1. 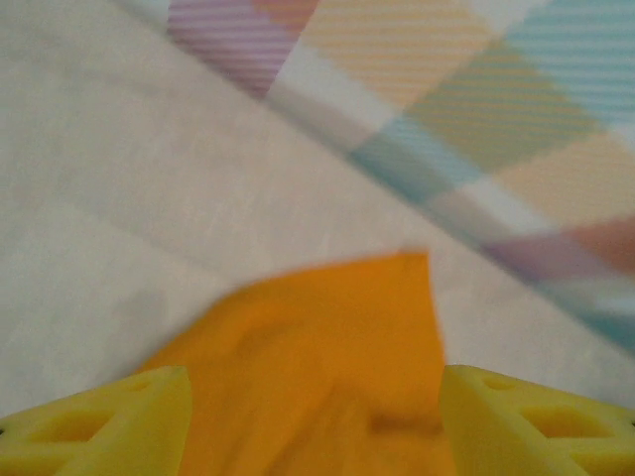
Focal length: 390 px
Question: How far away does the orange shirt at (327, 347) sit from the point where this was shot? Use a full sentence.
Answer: The orange shirt at (327, 347) is at a depth of 31.0 centimeters.

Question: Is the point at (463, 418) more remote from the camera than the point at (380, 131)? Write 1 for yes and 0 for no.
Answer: 0

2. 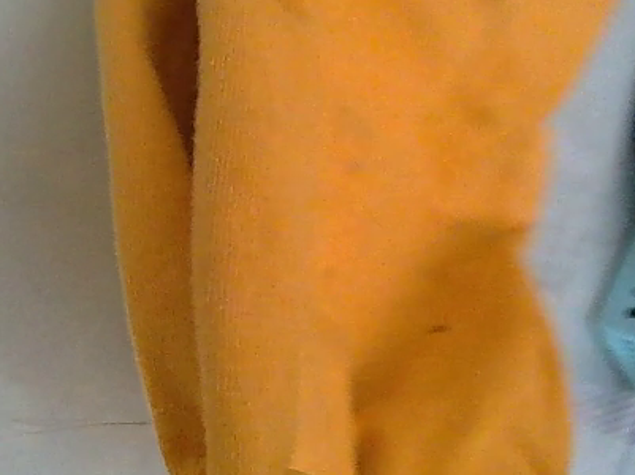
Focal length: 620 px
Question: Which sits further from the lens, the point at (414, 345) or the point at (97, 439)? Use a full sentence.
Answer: Looking at the point at (97, 439) and the point at (414, 345), the one further back is the point at (414, 345).

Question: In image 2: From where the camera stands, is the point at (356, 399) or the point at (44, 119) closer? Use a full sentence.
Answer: In the depth comparison of the point at (356, 399) and the point at (44, 119), the closer one is the point at (44, 119).

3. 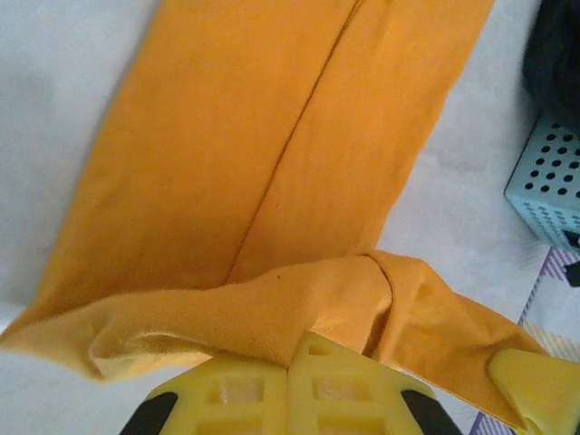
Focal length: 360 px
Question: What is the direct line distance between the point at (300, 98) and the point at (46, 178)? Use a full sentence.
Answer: The 3D distance between the point at (300, 98) and the point at (46, 178) comes to 13.4 centimeters.

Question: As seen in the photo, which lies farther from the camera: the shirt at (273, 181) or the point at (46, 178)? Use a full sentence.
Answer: Ranking the shirt at (273, 181) and the point at (46, 178) by depth, the farther comes out as the shirt at (273, 181).

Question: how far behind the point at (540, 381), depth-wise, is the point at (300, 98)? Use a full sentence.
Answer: Seen from the camera, the point at (300, 98) lies further off than the point at (540, 381) by about 5.6 centimeters.

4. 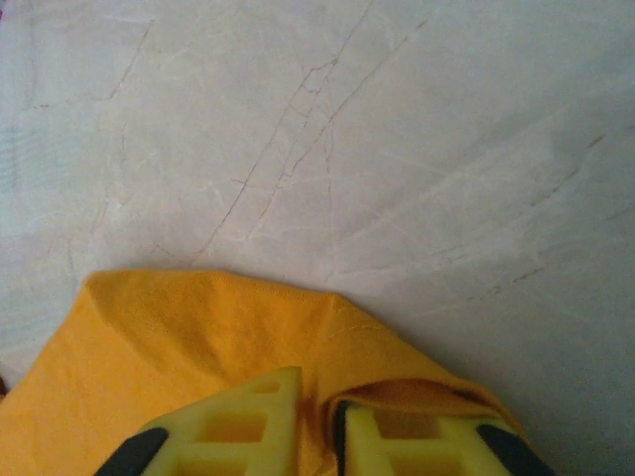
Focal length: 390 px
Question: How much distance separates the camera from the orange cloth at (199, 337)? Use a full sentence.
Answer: From the viewpoint of this photo, the orange cloth at (199, 337) is 12.0 centimeters away.

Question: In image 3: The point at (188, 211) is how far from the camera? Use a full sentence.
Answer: Judging by eye, the point at (188, 211) is 18.2 centimeters from the camera.

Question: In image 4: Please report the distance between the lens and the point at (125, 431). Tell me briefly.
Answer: The depth of the point at (125, 431) is 16.6 centimeters.

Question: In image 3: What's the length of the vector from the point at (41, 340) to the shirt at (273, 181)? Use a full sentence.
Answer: From the point at (41, 340) to the shirt at (273, 181) it is 13.3 centimeters.

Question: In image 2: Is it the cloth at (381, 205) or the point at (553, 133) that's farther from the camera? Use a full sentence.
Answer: Seen from the camera, of the cloth at (381, 205) and the point at (553, 133) the further one is the point at (553, 133).

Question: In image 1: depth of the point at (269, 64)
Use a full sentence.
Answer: Seen from the camera, the point at (269, 64) lies at a depth of 28.8 centimeters.

